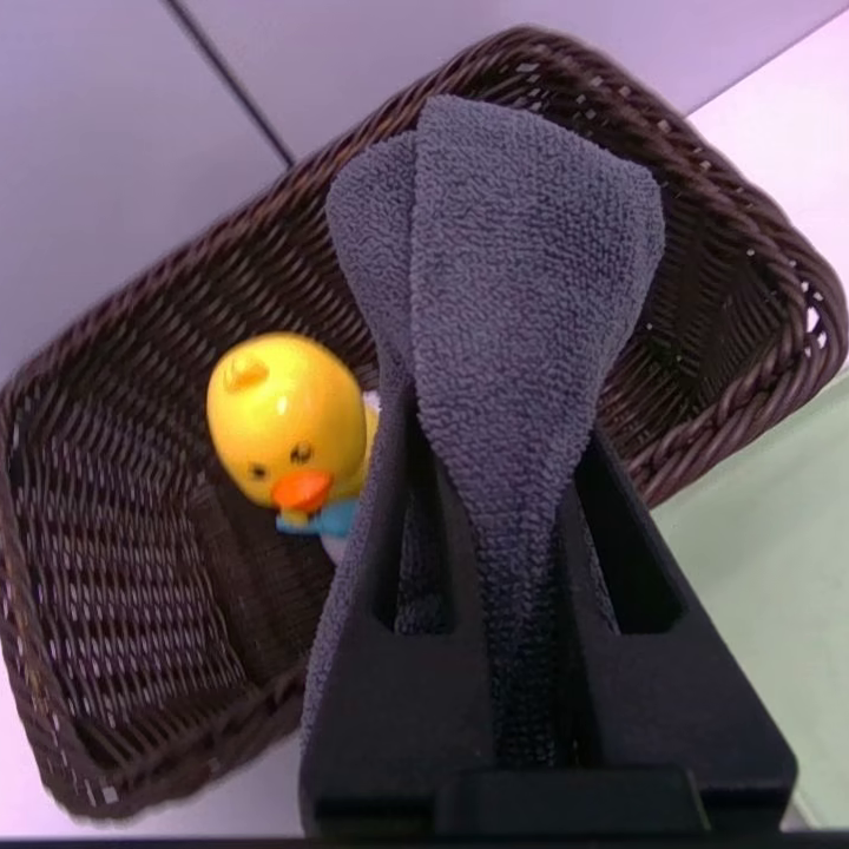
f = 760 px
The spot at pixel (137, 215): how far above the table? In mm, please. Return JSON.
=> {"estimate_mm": 137}
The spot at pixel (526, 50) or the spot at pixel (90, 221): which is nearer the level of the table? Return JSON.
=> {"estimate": "spot at pixel (526, 50)"}
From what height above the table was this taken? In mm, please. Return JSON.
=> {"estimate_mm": 308}
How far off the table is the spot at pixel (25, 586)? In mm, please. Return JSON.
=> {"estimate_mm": 106}
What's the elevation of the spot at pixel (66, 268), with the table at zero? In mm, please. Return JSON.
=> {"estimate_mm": 136}
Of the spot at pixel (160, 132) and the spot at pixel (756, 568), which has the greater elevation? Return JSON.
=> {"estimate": "spot at pixel (160, 132)"}
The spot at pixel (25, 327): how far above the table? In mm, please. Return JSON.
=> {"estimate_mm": 124}
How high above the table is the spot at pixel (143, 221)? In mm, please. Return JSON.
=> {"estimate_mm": 134}
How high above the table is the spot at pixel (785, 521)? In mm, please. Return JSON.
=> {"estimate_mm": 0}
